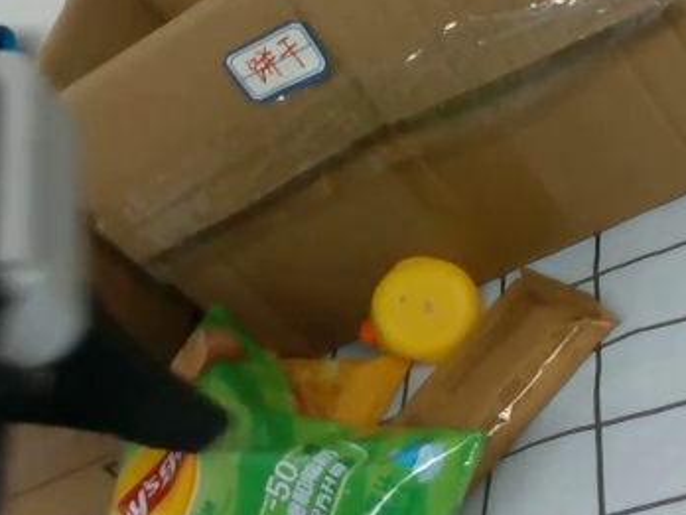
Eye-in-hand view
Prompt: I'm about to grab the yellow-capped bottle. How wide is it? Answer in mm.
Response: Just about 51 mm.

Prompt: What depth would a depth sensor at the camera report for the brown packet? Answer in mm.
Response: The camera is 479 mm from the brown packet.

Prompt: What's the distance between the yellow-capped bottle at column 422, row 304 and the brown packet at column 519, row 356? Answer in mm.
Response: That's roughly 58 mm.

